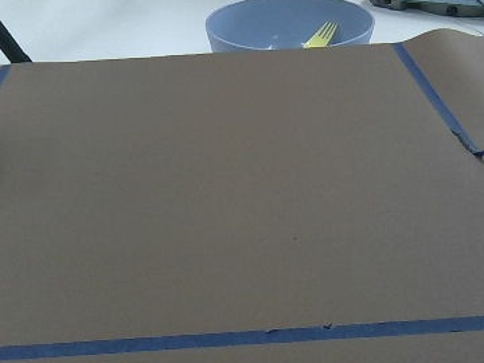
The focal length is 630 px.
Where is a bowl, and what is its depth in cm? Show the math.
Position in the image: (280, 22)
Endpoints: (206, 25), (372, 18)
Apparent span = √((372 - 206)² + (25 - 18)²) = 166 px
True span ≈ 19.6 cm
Distance = focal length × true span / apparent span = 630 × 19.6 / 166 = 74.4 cm
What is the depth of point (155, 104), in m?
0.552
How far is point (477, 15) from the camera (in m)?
0.966
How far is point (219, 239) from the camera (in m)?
0.394
